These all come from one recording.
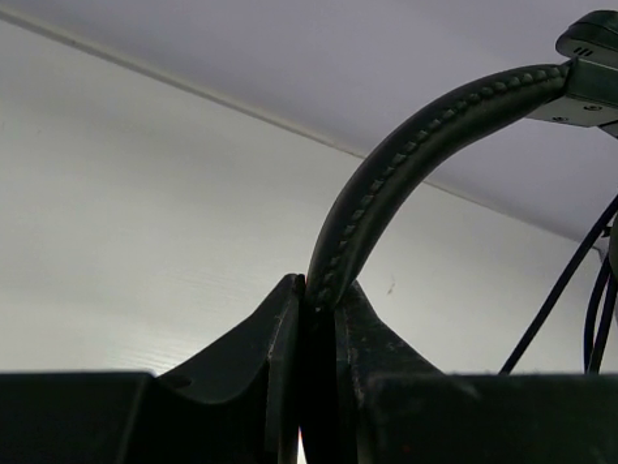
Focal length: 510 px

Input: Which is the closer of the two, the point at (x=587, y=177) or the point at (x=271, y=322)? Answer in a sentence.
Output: Of the point at (x=587, y=177) and the point at (x=271, y=322), the one in front from the camera's view is the point at (x=271, y=322).
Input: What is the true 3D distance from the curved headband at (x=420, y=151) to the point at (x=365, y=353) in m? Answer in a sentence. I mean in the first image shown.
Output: The Euclidean distance from the curved headband at (x=420, y=151) to the point at (x=365, y=353) measures 0.054 m.
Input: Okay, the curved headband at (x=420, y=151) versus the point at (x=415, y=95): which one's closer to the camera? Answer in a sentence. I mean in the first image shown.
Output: For the curved headband at (x=420, y=151) versus the point at (x=415, y=95), closer to the camera is the curved headband at (x=420, y=151).
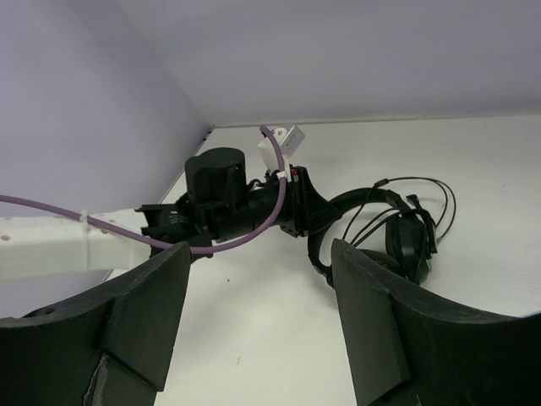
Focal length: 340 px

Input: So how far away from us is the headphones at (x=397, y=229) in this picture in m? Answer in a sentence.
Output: The camera's distance to the headphones at (x=397, y=229) comes out to 0.421 m.
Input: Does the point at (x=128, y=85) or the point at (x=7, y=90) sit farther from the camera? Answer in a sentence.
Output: Between the point at (x=128, y=85) and the point at (x=7, y=90), the greater distance from the camera belongs to the point at (x=128, y=85).
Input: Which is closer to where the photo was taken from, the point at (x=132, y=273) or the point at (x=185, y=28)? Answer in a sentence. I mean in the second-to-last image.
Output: Between the point at (x=132, y=273) and the point at (x=185, y=28), the one closer to the camera is the point at (x=132, y=273).
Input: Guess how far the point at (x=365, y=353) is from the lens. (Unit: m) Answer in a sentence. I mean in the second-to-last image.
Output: The distance from the camera to the point at (x=365, y=353) is 0.089 m.
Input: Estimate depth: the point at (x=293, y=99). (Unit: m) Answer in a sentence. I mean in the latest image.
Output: The camera's distance to the point at (x=293, y=99) comes out to 0.760 m.
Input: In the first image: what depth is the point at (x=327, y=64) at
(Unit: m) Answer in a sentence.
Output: The range from the camera to the point at (x=327, y=64) is 0.601 m.
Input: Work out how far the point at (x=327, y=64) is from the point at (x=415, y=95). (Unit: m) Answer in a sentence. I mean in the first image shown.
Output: Taking depth into account, the point at (x=327, y=64) and the point at (x=415, y=95) are 0.117 m apart.
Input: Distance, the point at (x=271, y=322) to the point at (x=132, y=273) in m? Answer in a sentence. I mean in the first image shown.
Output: The distance from the point at (x=271, y=322) to the point at (x=132, y=273) is 0.420 m.
